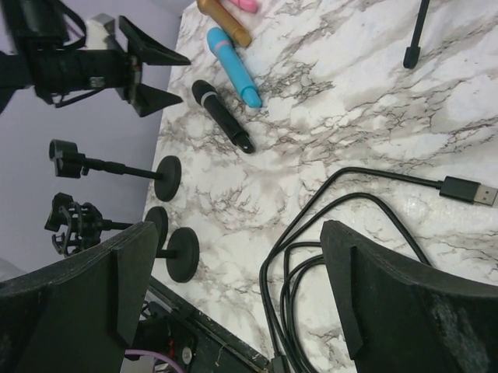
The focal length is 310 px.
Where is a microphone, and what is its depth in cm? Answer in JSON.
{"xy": [205, 92], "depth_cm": 58.7}
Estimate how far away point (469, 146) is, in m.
0.275
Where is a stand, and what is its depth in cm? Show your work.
Location: (71, 163)
Endpoints: (53, 162), (179, 180)
Size in pixels = √((179 - 53)² + (180 - 162)²) = 127 px
Actual size ≈ 24.1 cm
Depth = focal length · actual size / size in pixels = 310 · 24.1 / 127 = 58.8 cm
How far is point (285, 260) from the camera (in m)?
0.409
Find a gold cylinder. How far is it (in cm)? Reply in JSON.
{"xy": [222, 15], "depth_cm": 60.3}
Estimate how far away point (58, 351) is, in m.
0.073
